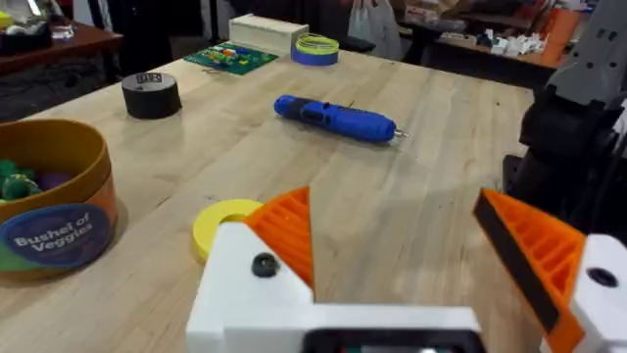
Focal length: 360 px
The breadth of the black roll at (152, 94) is about eight centimetres.
In terms of distance to the camera, between the blue screwdriver at (338, 118) and the bucket at (54, 191) the larger belongs to the blue screwdriver.
